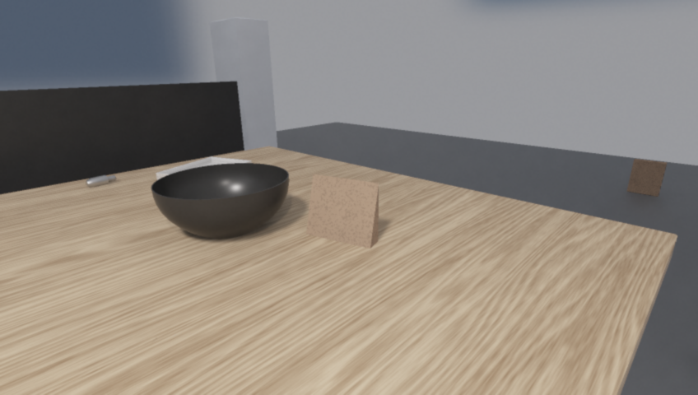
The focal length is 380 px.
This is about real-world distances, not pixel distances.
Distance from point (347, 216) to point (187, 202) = 15.7 centimetres
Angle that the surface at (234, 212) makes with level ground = 75 deg
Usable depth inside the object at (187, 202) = 5.4 centimetres
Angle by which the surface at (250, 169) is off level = 84 deg
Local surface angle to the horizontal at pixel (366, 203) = 73 deg
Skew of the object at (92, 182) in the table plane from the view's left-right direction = 54 deg
